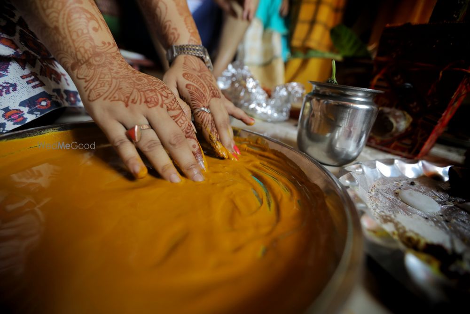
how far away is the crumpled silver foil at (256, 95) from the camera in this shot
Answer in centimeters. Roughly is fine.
60
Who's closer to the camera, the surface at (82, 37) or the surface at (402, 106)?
surface at (82, 37)
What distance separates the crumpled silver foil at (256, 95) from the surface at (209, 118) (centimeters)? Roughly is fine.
31
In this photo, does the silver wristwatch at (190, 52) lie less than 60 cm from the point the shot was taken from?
yes
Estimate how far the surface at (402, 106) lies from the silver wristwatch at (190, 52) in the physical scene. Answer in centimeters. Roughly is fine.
34
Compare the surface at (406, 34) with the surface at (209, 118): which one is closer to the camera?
surface at (209, 118)
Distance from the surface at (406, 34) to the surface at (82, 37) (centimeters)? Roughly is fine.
44
